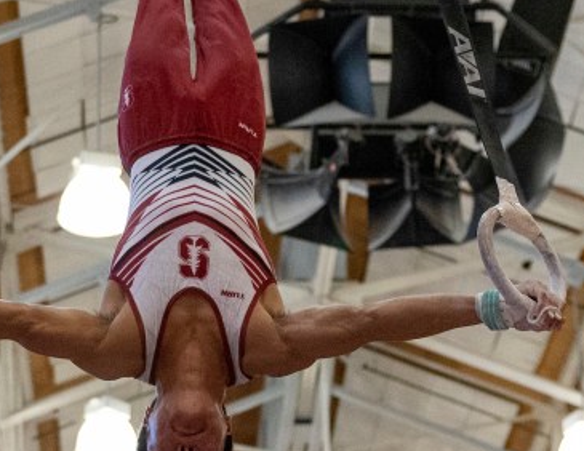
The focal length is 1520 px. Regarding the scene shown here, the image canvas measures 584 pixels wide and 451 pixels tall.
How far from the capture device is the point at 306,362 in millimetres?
3850

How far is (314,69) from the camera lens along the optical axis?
718cm

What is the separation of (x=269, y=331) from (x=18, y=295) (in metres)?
7.32

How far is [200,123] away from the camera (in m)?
4.11

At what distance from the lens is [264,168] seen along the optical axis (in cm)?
826

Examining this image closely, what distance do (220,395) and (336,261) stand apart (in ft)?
23.0

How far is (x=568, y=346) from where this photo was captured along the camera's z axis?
12.1 m

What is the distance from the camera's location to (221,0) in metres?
4.35

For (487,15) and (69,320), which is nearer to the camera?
(69,320)

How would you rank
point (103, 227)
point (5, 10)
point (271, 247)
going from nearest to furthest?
point (103, 227)
point (5, 10)
point (271, 247)

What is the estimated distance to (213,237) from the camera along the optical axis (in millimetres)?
3844

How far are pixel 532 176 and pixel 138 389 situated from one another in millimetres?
6377

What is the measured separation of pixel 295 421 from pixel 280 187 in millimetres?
5554

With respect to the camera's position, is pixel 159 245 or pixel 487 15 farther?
pixel 487 15

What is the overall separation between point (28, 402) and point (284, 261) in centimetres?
243

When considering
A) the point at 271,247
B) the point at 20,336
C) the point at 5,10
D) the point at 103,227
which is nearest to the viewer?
the point at 20,336

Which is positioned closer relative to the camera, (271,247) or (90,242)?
(90,242)

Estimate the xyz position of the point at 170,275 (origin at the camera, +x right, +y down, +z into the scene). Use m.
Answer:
(-0.30, 0.13, 3.78)

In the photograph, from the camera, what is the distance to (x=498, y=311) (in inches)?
137

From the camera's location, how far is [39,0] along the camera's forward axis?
8789 mm

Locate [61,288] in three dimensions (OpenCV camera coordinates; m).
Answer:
(-1.56, 0.43, 10.21)

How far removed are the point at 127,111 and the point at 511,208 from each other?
120 cm

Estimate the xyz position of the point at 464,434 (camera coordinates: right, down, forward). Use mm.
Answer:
(1501, 1821, 13456)
